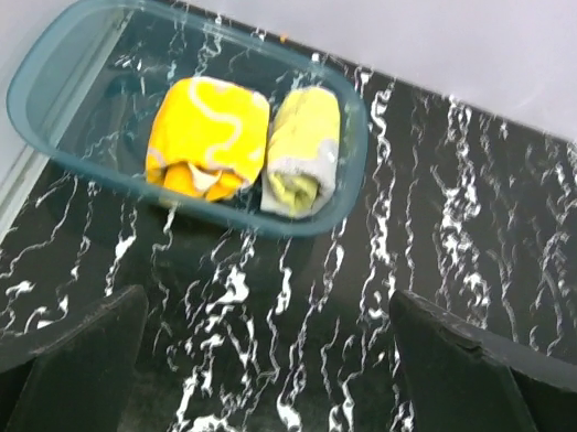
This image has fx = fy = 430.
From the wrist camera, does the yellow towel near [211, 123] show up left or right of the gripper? left
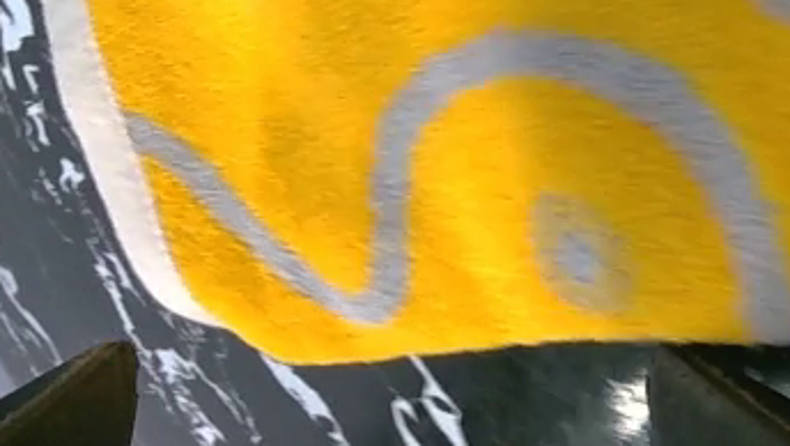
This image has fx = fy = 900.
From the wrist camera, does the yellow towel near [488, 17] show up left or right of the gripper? right
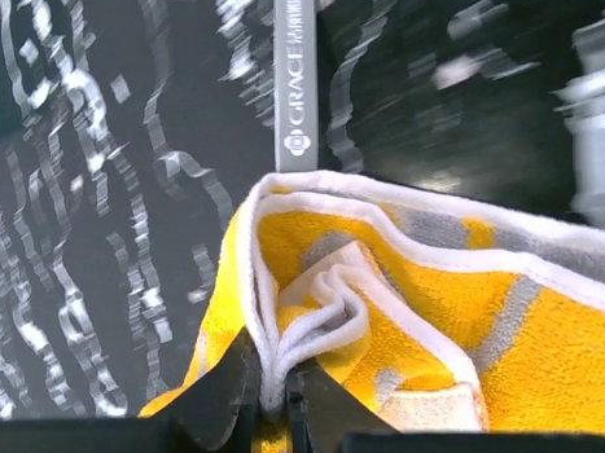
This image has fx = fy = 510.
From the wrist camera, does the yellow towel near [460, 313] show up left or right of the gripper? right
